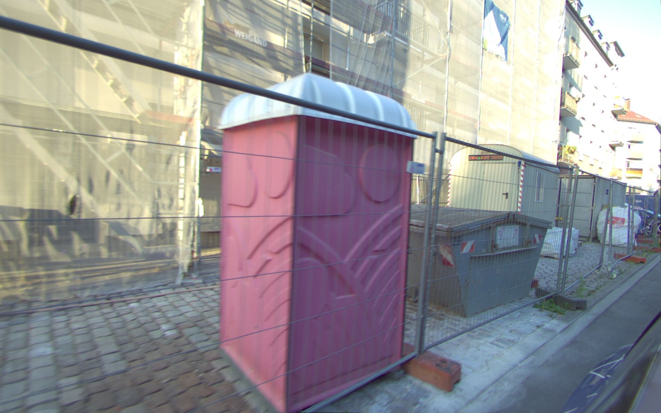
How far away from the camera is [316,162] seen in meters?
2.19

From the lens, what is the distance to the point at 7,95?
581cm

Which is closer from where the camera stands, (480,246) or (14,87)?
(480,246)

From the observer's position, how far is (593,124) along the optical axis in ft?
101

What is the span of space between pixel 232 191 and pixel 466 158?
906 centimetres

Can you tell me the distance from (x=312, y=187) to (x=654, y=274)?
9.04 metres

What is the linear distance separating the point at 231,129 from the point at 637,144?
257 ft

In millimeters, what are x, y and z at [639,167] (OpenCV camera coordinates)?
(52282, -5691, 56959)

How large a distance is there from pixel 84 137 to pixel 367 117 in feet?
13.2

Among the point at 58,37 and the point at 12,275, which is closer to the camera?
the point at 58,37

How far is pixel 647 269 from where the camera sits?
25.7 feet

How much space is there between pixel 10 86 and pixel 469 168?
35.0 feet

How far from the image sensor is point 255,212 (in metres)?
1.69

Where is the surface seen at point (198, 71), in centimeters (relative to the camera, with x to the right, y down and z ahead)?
(-50, -50, 135)

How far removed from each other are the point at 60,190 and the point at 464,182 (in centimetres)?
1125

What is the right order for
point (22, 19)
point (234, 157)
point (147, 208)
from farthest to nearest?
point (147, 208) > point (234, 157) > point (22, 19)

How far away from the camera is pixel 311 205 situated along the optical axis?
2.24m

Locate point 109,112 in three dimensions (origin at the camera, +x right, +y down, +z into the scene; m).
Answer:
(-4.25, -1.71, 6.73)

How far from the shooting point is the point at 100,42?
46.3 inches

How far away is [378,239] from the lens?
16.5 feet

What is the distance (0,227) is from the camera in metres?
5.83

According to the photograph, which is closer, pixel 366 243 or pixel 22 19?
pixel 22 19

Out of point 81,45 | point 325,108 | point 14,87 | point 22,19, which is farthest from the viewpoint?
point 14,87
